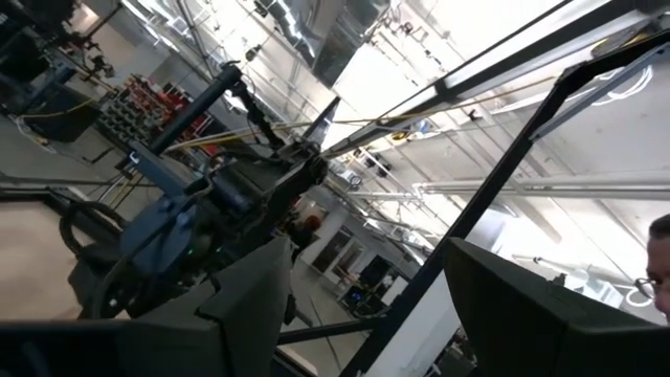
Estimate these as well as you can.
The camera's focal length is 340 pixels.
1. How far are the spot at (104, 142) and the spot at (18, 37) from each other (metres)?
about 0.745m
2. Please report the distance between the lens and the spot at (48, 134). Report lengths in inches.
about 77.3in
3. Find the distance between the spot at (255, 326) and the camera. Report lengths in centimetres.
about 7.3cm
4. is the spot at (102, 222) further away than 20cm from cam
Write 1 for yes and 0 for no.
1
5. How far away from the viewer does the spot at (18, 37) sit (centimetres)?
about 193.1cm
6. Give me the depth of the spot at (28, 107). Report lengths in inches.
about 75.8in
